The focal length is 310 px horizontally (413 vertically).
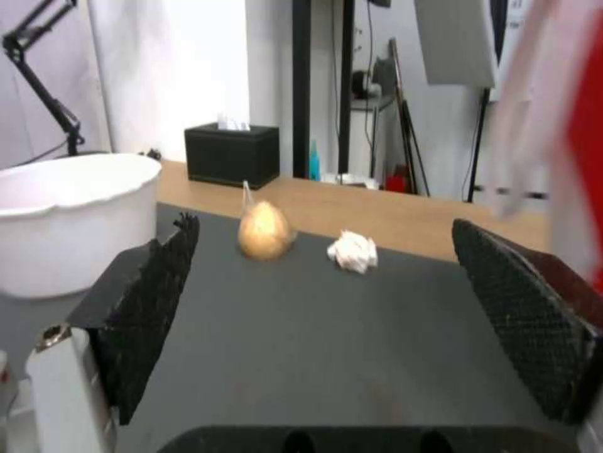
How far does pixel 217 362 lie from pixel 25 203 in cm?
38.4

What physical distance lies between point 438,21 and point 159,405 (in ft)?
5.840

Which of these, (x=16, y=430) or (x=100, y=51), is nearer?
(x=16, y=430)

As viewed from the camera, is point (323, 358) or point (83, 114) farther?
point (83, 114)

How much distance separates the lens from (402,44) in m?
2.661

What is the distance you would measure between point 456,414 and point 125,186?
0.533 m

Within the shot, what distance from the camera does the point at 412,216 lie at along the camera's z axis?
58.8cm

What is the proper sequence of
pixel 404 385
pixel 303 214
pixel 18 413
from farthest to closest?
pixel 303 214
pixel 404 385
pixel 18 413

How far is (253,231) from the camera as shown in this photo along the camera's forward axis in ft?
1.445

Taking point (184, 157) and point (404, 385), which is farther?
point (184, 157)

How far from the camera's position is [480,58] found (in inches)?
55.54

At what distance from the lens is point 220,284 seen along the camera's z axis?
40.0cm

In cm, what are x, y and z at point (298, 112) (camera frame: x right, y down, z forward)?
(-0.8, -24.7, 91.5)

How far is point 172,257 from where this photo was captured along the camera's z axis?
0.105 m

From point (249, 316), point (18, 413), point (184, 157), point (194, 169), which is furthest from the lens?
point (184, 157)

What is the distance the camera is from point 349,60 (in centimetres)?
134.0

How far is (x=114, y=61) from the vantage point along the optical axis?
93.8cm

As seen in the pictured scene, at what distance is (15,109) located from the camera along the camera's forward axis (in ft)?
3.404

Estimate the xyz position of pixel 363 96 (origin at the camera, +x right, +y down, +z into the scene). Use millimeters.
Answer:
(391, -599, 1928)

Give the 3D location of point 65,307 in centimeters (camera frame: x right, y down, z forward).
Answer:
(-27.9, 7.5, 35.9)

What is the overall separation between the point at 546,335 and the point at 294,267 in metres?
0.365

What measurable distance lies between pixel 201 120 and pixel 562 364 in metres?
0.910

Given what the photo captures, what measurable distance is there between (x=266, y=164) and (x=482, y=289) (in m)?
0.675
